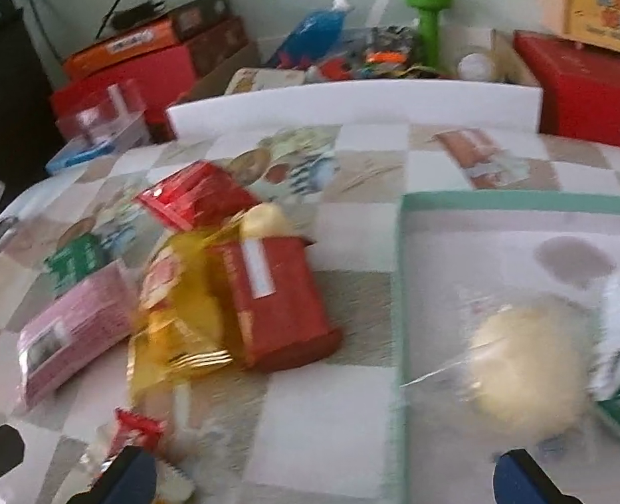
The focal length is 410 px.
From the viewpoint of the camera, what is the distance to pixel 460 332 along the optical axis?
7.78 inches

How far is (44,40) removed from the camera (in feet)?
2.274

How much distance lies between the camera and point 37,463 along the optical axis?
0.180 metres

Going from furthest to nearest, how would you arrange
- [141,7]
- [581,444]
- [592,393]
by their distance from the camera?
[141,7] > [581,444] > [592,393]

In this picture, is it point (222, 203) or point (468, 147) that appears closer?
point (222, 203)

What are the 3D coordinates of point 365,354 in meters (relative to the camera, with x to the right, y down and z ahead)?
(0.028, 0.052, 0.202)

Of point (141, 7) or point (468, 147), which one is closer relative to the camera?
point (468, 147)

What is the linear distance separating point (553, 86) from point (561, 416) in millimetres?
418

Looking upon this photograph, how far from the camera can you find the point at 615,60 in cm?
42.4

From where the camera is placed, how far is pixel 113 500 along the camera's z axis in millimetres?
72

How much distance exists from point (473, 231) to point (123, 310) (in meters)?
0.222

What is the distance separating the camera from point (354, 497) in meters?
0.148

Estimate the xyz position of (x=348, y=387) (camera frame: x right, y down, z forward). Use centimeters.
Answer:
(1.9, 6.5, 18.9)

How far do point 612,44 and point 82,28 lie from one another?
3.121ft

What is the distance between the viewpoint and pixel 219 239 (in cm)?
23.5

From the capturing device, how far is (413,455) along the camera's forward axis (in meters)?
0.155

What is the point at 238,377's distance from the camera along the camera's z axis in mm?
205

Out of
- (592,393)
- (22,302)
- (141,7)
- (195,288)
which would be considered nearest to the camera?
(592,393)

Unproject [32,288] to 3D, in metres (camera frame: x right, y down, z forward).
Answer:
(-0.246, 0.021, 0.303)

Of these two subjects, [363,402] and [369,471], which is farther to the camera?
[363,402]

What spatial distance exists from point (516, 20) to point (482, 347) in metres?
0.639

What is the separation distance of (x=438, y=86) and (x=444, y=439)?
33.3 centimetres

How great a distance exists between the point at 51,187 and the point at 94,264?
298 mm
